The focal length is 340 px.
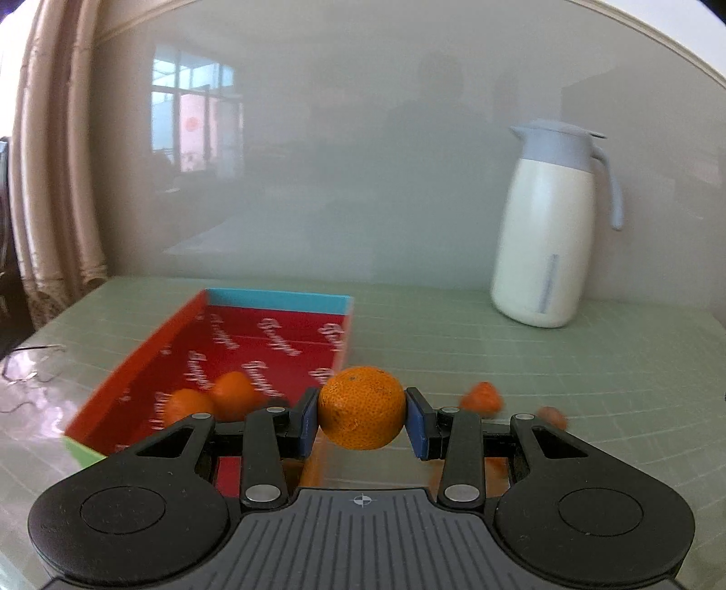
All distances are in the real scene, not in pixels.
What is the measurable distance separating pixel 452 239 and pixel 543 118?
0.253m

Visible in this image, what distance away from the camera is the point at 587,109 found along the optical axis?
38.0 centimetres

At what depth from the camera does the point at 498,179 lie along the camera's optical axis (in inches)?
17.95

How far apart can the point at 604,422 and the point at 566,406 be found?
4.4cm

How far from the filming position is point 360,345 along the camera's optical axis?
0.374 metres

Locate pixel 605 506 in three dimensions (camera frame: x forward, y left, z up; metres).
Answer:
(0.047, -0.049, -0.039)

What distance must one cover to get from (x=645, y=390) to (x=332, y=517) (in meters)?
0.405

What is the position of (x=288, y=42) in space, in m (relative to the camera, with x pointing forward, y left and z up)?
(0.392, 0.116, 0.420)

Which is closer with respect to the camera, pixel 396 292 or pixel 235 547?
pixel 235 547

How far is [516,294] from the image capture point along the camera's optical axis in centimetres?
41.2

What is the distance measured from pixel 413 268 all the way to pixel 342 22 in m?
0.417

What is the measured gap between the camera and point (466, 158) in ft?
1.475

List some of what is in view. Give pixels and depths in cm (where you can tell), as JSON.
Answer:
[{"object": "grey lid", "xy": [558, 145], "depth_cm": 32.3}, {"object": "orange tangerine", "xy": [361, 407], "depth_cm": 12.0}, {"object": "red cardboard box", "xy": [272, 336], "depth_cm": 36.7}, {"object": "curtain", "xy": [54, 159]}]

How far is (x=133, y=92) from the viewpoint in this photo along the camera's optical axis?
0.429 meters

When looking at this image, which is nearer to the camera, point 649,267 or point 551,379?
point 551,379

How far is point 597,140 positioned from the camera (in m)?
0.399

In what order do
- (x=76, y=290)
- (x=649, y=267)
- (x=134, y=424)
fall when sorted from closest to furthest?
(x=134, y=424) < (x=649, y=267) < (x=76, y=290)

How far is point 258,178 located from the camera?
494 millimetres
